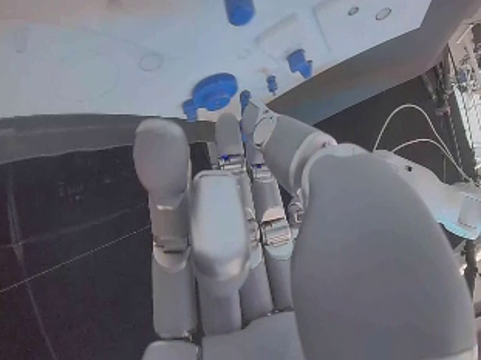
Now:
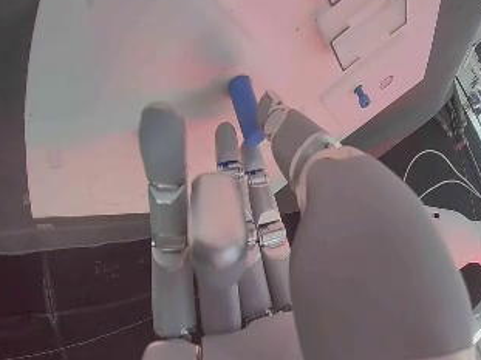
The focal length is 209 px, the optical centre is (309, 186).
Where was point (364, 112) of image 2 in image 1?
[355, 41]
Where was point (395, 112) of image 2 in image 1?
[385, 53]
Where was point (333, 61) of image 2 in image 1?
out of view
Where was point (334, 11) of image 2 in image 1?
out of view
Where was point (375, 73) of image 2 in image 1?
out of view
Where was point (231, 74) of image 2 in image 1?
out of view
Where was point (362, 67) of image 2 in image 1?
out of view
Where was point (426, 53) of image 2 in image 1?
out of view
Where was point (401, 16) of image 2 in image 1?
out of view
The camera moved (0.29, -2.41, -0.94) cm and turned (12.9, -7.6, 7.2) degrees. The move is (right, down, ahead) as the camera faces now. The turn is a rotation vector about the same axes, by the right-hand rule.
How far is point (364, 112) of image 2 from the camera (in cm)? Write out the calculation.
Same point in image 1: (355, 41)
Lens distortion: too large to triangulate
Depth by eye ≈ 30.8 cm
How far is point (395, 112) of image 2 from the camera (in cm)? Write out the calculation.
Same point in image 1: (385, 53)
Lens distortion: too large to triangulate
Depth by eye ≈ 39.0 cm
